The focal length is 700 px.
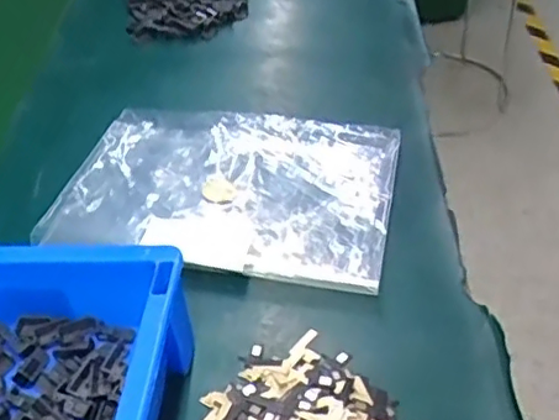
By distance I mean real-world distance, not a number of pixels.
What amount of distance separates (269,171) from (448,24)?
64.39 inches

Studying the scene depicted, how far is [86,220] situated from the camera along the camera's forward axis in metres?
0.473

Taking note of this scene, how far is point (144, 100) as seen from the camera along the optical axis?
0.604 metres

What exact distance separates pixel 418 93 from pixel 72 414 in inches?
14.64

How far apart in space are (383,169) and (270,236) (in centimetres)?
10.2

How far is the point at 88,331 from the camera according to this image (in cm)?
39.5

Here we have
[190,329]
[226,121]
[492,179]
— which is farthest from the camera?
[492,179]

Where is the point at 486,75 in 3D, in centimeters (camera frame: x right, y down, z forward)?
(58.3, -37.7, 200.3)

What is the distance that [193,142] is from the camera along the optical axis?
0.546 meters

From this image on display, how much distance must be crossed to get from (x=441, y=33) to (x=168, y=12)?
1506 mm

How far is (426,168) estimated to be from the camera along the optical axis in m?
0.516

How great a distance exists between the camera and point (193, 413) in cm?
37.6

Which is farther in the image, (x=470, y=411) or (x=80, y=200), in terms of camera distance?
(x=80, y=200)

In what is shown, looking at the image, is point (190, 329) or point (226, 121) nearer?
point (190, 329)

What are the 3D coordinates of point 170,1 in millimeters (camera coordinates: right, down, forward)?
(-111, -212, 710)

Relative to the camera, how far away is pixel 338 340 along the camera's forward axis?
40.9 cm

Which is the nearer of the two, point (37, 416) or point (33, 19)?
point (37, 416)

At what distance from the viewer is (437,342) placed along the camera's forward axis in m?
0.399

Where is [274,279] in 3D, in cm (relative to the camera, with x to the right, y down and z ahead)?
(-0.3, 4.4, 43.9)

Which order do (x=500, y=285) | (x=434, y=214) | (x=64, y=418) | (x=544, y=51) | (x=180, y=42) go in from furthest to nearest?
(x=544, y=51) > (x=500, y=285) > (x=180, y=42) > (x=434, y=214) > (x=64, y=418)

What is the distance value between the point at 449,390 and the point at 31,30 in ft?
1.758

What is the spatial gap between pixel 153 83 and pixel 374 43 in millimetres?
211

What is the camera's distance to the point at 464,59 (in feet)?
6.714
